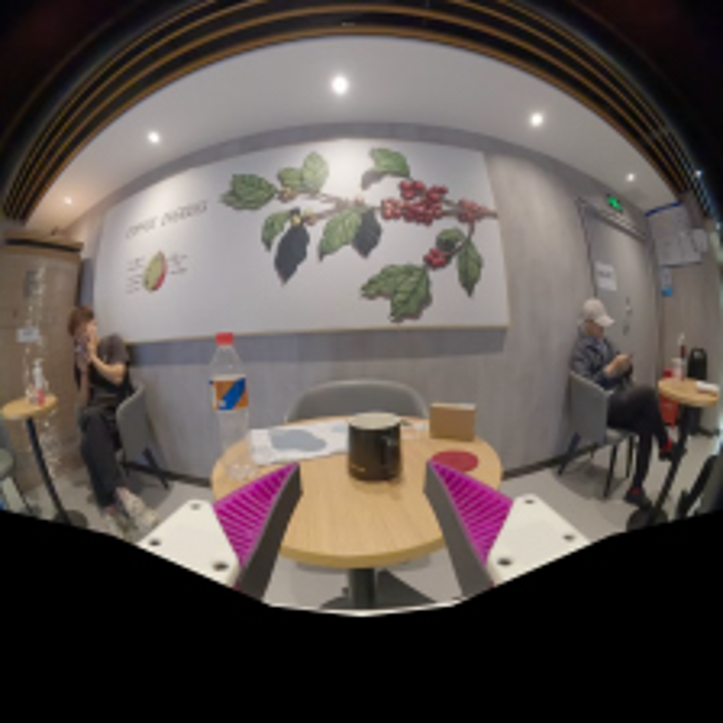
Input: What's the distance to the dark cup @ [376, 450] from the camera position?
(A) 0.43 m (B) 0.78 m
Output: (A)
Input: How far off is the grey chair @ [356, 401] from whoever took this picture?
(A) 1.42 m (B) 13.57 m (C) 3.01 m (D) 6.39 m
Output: (A)
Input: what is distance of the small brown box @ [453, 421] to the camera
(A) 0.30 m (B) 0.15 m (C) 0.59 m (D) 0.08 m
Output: (C)
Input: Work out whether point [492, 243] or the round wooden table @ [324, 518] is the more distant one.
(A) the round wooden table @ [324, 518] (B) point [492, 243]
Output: (B)
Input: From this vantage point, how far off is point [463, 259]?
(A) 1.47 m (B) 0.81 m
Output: (A)
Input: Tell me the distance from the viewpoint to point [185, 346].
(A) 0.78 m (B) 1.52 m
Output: (B)
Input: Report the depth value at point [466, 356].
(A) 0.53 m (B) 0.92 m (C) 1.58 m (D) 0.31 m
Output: (C)
